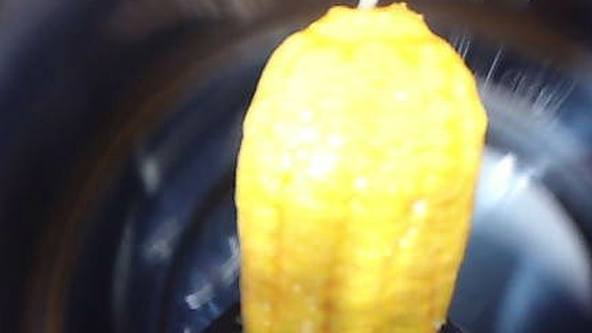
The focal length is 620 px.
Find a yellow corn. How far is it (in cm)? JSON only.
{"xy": [351, 256], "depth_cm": 9.3}
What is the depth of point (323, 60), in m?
0.09
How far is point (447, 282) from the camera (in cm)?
10.3
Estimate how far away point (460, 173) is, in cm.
9.4
